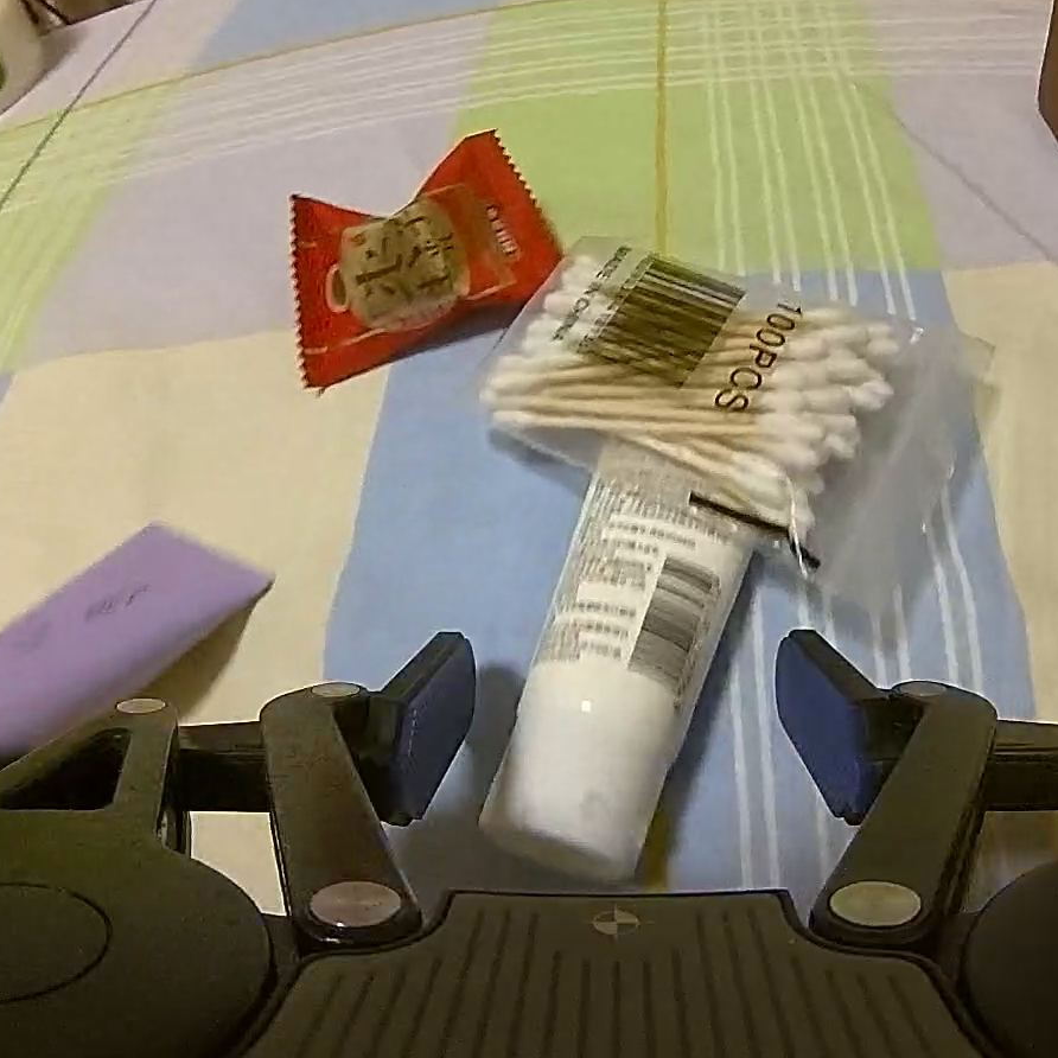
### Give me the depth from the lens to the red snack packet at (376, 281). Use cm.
21.4 centimeters

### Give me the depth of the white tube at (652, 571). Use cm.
15.8 centimeters

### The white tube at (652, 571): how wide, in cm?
2.9 centimeters

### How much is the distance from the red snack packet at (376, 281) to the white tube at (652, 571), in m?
0.107 meters

